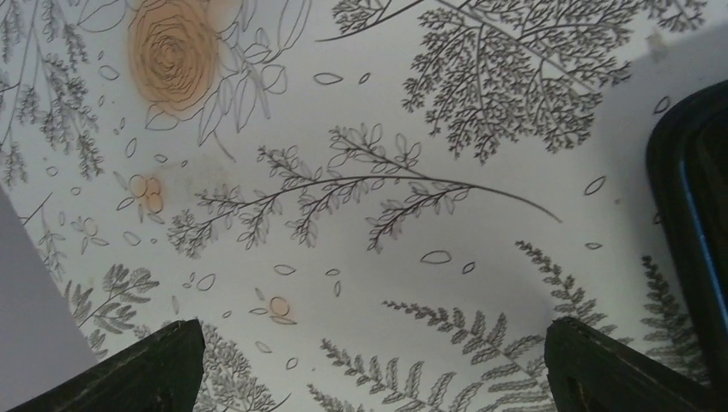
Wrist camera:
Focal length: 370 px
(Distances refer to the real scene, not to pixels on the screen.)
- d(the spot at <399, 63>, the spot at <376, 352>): 0.09 metres
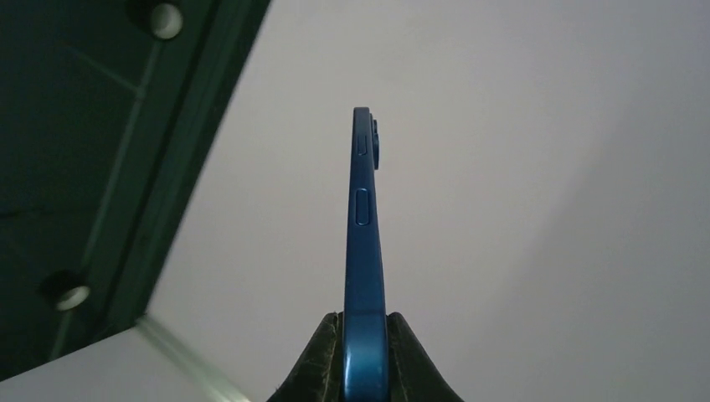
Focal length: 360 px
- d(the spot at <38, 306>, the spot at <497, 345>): 3.11 metres
